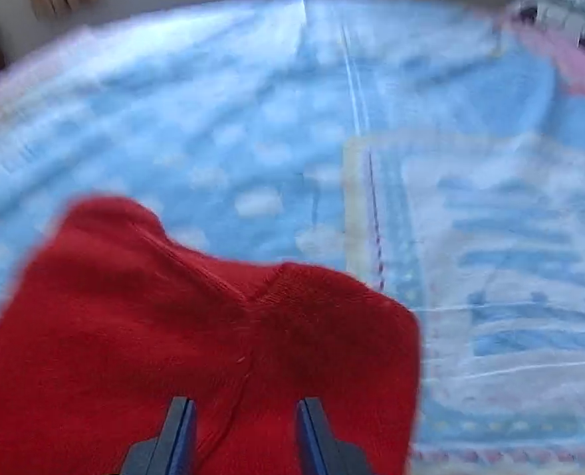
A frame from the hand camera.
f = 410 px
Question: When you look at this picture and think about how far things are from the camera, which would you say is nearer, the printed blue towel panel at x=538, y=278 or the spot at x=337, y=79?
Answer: the printed blue towel panel at x=538, y=278

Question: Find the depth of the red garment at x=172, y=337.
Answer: 16.4 cm

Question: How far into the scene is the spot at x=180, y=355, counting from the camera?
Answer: 15.8 cm

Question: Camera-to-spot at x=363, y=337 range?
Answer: 15.8 cm

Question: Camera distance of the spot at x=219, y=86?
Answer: 48.2 cm

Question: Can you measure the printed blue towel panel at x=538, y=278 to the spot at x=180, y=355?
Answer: 21.1 cm

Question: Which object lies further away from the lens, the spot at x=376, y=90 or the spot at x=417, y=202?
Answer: the spot at x=376, y=90

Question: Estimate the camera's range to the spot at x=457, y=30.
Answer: 70.9 cm

